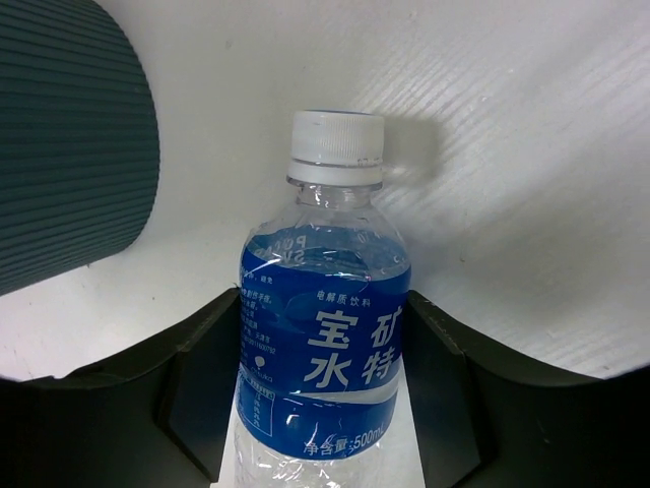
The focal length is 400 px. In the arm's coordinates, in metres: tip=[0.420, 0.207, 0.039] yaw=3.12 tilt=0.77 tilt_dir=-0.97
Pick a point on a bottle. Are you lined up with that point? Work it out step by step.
Bottle: at (326, 269)
Where the gripper would land if lowered vertically: (321, 298)
Gap right in the picture ≈ 0.016 m
Gap up in the picture ≈ 0.021 m
Picture right, in the arm's axes = (cos(yaw), sin(yaw)) = (cos(3.12), sin(3.12)) = (-1.000, 0.022)
Picture up, in the arm's axes = (-sin(yaw), cos(yaw)) = (-0.022, -1.000)
Move = gap right * picture right + gap up * picture up = 0.016 * (-1.000, 0.022) + 0.021 * (-0.022, -1.000) = (-0.016, -0.021) m
Target = tip + move = (0.420, 0.207) + (-0.016, -0.021) = (0.404, 0.186) m
Distance to move = sqrt((-0.016)^2 + (-0.021)^2) = 0.026 m
Lined up (within 0.02 m)? 0.026 >= 0.02, so no
